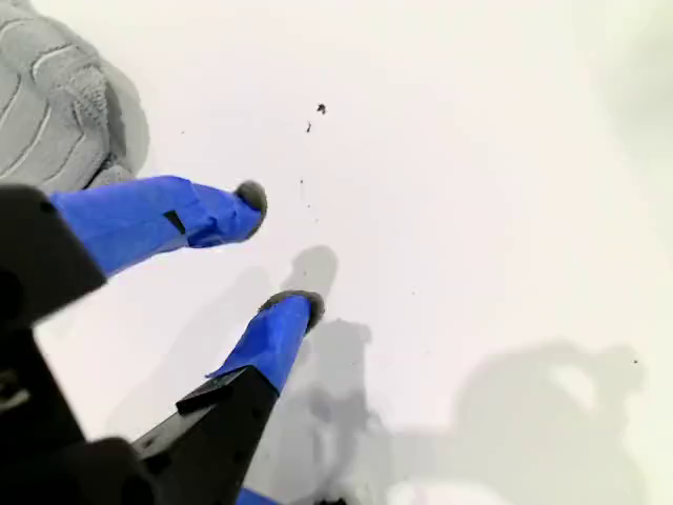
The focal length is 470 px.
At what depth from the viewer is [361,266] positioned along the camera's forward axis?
181 mm

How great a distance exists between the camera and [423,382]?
17.2 centimetres

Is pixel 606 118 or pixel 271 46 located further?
pixel 271 46

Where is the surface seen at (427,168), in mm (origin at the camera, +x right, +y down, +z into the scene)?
(32, -30, 172)

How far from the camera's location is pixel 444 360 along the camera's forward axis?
0.555 ft

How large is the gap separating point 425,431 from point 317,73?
14.3cm

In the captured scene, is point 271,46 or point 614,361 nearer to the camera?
point 614,361

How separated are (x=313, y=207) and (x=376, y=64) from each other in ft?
0.194

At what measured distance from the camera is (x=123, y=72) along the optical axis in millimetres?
226

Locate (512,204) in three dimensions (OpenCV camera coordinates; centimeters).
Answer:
(5.8, -1.6, 16.1)

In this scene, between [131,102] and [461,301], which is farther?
[131,102]

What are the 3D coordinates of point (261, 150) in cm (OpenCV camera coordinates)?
(-3.3, -4.2, 19.8)

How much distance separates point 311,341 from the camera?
0.189m

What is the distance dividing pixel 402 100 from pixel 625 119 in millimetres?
73

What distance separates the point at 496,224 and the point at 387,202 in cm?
4.0

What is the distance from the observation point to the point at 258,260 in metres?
0.198

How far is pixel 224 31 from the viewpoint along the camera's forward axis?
0.206 m

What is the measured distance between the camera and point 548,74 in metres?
0.157

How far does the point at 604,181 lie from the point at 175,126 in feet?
0.568

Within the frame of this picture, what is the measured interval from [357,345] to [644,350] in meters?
0.094

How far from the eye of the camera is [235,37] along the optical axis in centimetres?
20.4
